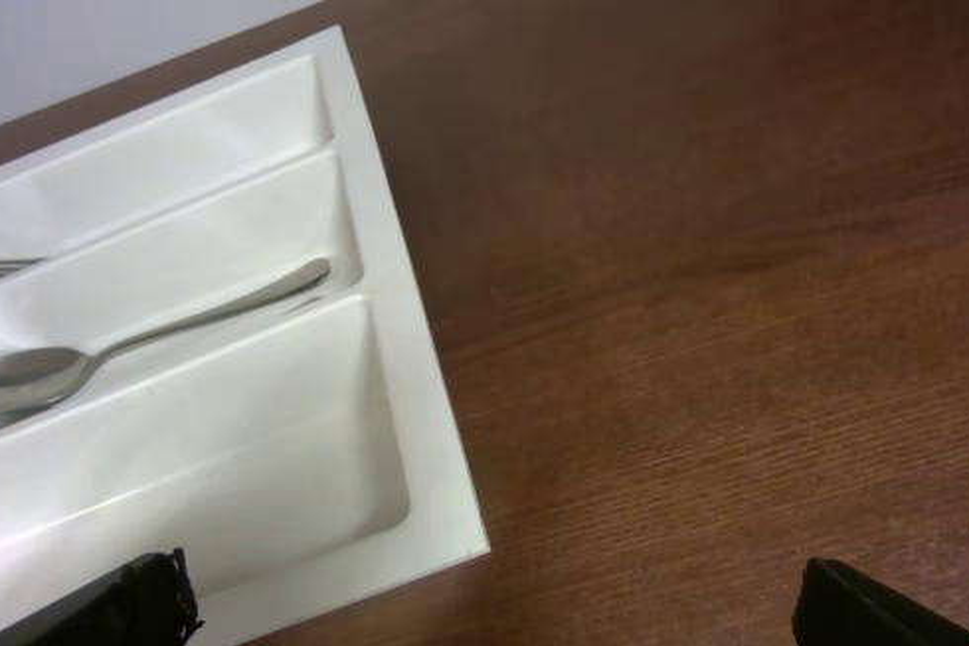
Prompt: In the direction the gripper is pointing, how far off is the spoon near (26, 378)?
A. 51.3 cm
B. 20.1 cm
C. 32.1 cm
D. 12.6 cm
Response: B

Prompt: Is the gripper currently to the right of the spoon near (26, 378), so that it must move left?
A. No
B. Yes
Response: B

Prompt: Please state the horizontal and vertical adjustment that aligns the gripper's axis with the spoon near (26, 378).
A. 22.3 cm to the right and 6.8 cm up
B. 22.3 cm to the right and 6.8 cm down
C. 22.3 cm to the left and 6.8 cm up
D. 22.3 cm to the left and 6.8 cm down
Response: D

